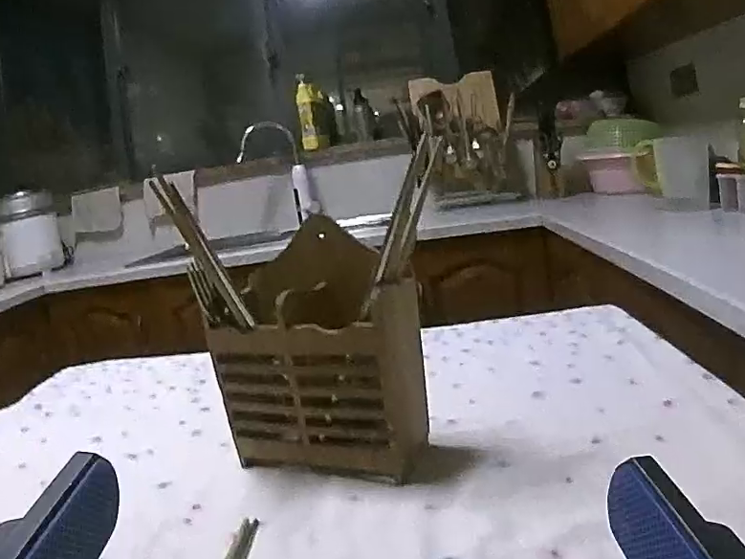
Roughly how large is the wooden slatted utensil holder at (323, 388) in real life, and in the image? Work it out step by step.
Real span ≈ 18.6 cm
Edges: (303, 225), (325, 471)
Apparent span = sqrt((325 - 303)^2 + (471 - 225)^2) = 247 px
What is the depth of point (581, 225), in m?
1.12
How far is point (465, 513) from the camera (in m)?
0.34
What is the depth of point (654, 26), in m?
1.30
